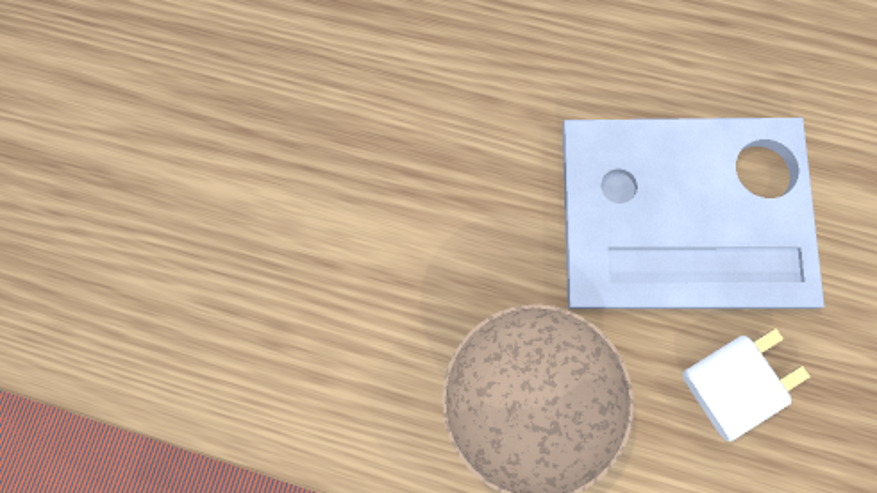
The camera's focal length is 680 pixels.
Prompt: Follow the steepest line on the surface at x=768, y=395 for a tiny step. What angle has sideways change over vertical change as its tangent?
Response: About 89 degrees.

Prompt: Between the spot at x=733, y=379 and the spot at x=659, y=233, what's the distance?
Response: About 8.2 centimetres.

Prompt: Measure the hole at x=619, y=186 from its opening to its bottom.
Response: About 0.6 centimetres.

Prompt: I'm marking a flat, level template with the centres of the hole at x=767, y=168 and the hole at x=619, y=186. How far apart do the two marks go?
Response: About 8.0 centimetres.

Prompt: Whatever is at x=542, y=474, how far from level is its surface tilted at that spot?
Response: About 45 degrees.

